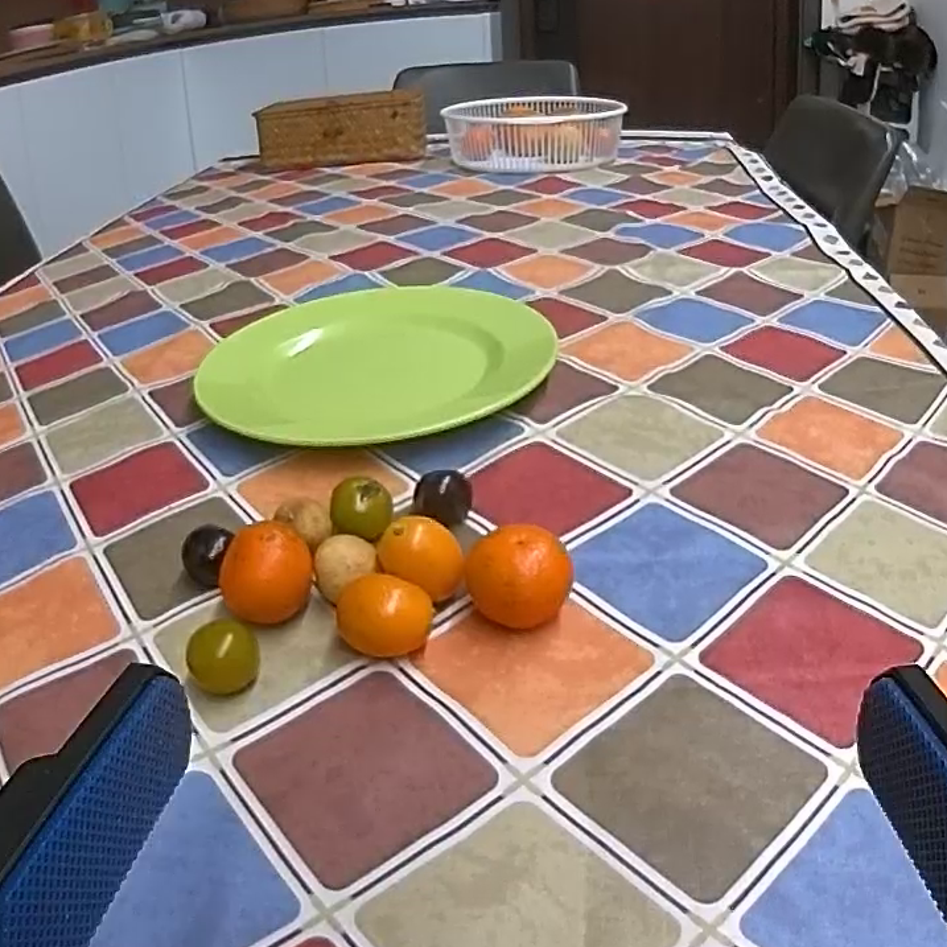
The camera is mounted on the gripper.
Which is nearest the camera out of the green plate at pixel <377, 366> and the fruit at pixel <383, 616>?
fruit
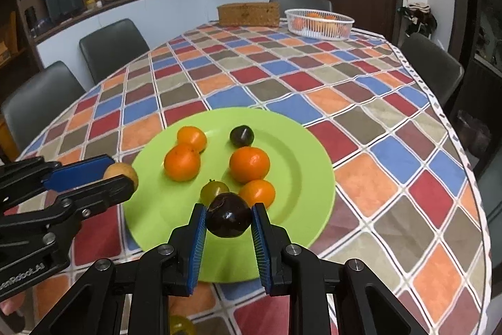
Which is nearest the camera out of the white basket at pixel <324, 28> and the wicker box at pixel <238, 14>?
white basket
